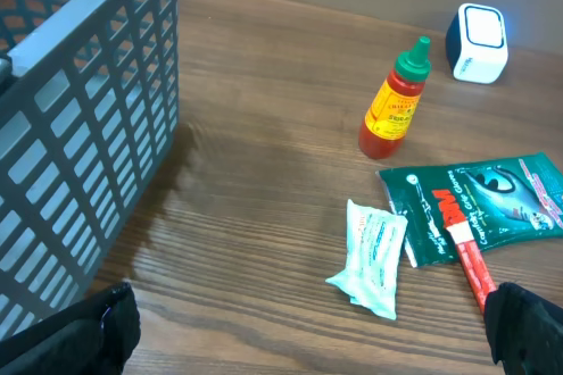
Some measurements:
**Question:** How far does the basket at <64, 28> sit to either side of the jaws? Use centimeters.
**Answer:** 13.0 cm left

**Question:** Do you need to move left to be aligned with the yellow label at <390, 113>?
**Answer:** no

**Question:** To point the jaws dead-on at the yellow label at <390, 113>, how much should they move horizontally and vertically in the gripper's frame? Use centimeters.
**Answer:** 9.1 cm right; 6.6 cm down

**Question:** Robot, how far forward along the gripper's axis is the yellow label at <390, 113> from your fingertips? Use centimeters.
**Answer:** 37.7 cm

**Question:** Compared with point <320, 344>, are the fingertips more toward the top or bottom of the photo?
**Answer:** top

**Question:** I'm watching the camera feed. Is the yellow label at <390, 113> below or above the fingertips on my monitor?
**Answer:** above

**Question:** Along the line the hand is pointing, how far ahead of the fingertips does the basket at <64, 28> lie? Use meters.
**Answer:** 0.130 m

